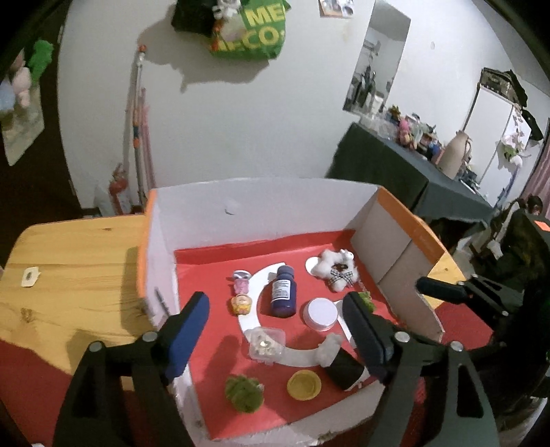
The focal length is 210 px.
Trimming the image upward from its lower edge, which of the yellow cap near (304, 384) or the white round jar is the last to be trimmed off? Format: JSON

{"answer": "the white round jar"}

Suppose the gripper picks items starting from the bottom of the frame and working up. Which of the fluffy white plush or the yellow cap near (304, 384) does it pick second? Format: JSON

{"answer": "the fluffy white plush"}

